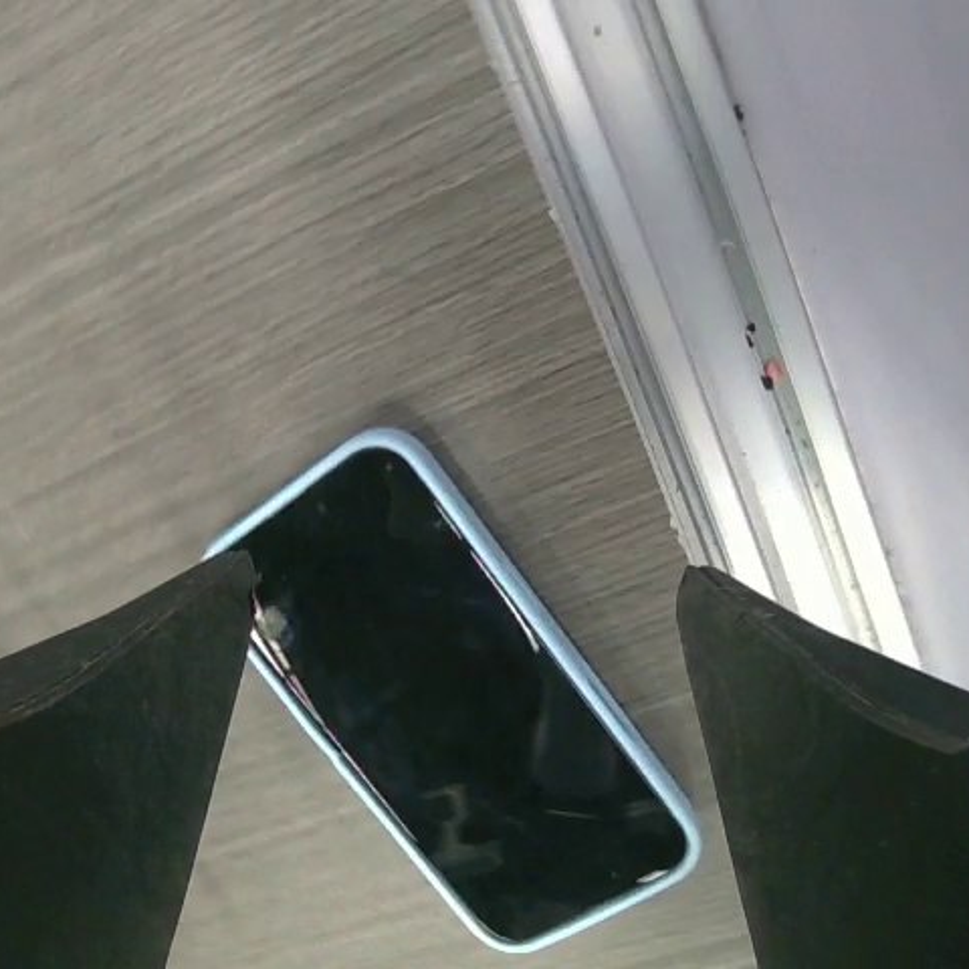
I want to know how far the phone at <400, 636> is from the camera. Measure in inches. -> 8.6 inches.
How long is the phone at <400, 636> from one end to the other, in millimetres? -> 154 millimetres.
